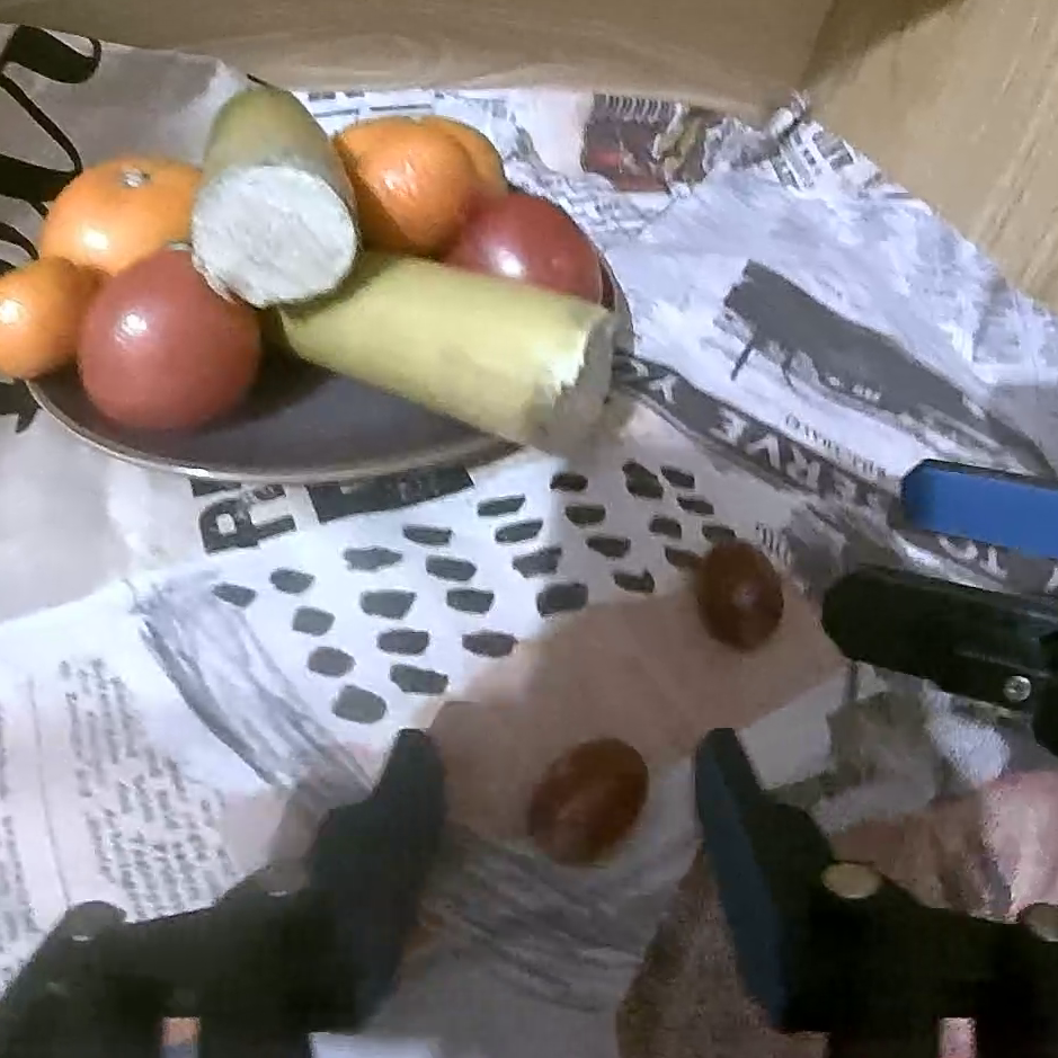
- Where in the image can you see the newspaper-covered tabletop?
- (8, 702)
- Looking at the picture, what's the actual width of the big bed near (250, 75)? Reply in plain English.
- I can't find the big bed in this picture.
